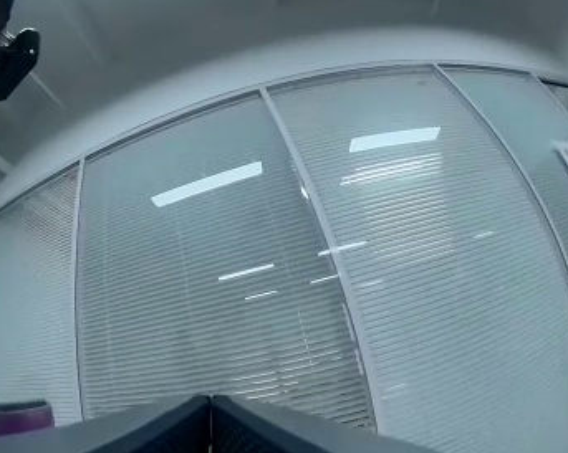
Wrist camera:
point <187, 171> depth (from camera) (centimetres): 108
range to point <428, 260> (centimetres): 89
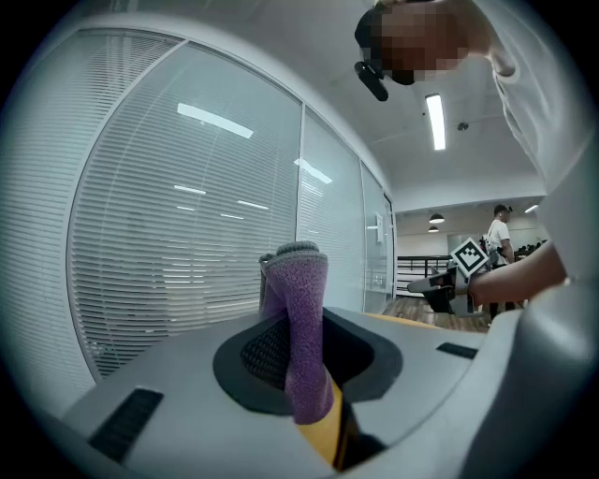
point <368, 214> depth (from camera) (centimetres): 178
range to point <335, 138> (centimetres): 135
